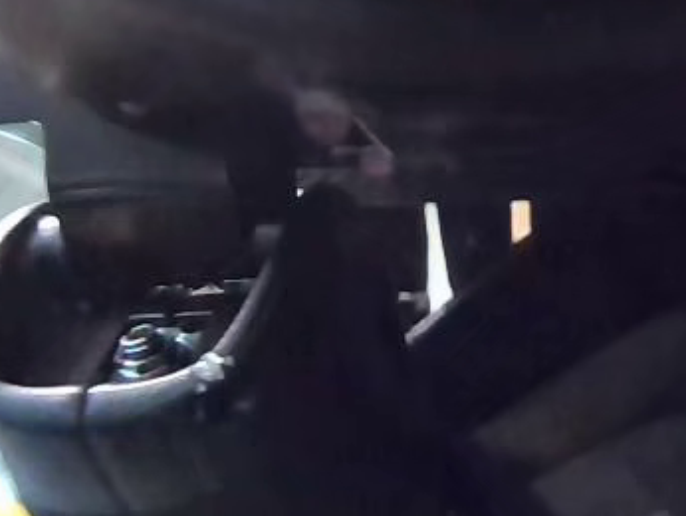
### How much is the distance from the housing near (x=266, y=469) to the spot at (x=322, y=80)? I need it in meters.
approx 0.039 m

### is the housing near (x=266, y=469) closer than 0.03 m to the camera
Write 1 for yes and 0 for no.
0

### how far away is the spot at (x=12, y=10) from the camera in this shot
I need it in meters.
It's about 0.060 m away.

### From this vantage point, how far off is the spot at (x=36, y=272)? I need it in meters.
0.073 m, roughly.

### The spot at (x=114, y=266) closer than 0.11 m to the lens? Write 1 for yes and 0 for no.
1

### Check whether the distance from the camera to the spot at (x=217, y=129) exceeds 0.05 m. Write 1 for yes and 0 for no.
1

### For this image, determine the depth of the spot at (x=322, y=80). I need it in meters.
0.059 m or so.

